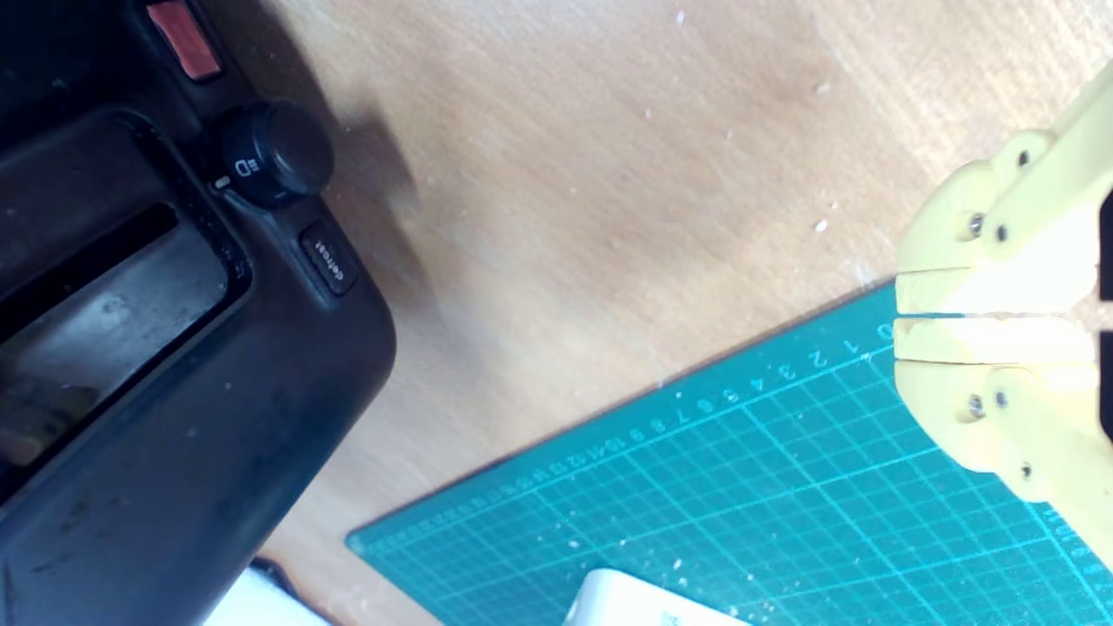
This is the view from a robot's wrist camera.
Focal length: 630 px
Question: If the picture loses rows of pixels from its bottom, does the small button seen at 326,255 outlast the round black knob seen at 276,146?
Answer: no

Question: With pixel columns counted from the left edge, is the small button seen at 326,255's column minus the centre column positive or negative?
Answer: negative

